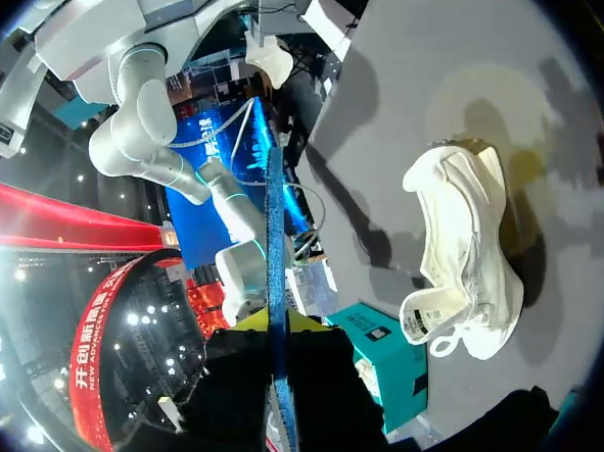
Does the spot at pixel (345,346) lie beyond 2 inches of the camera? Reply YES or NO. YES.
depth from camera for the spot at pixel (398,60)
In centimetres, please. Approx. 23.6 centimetres.
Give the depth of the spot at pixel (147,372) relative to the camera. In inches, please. Approx. 127.7 inches.
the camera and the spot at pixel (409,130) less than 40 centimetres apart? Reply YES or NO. YES.
